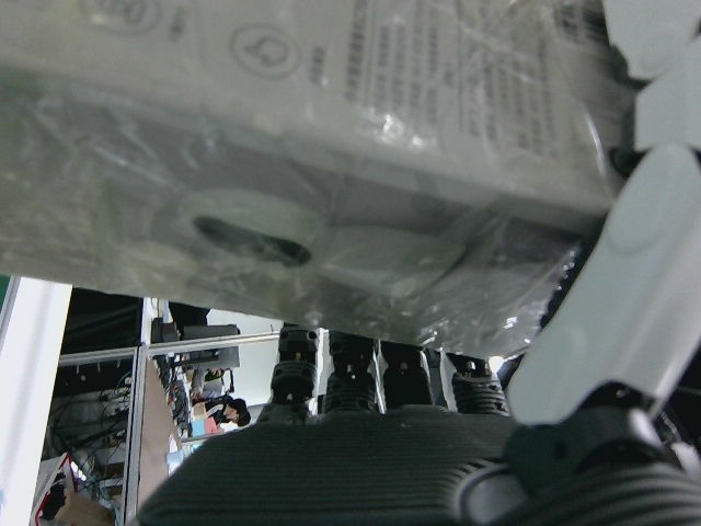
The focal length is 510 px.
[request] nearer the camera? pixel (x=516, y=358) or the box at (x=330, y=143)
A. the box at (x=330, y=143) B. pixel (x=516, y=358)
[reply] A.
[request] Need depth of pixel (x=141, y=243) from the camera.
A. 39.2 cm B. 13.8 cm C. 23.2 cm
[reply] B.
[request] Is pixel (x=195, y=215) more in the foreground than pixel (x=317, y=477)?
A. No B. Yes
[reply] A.
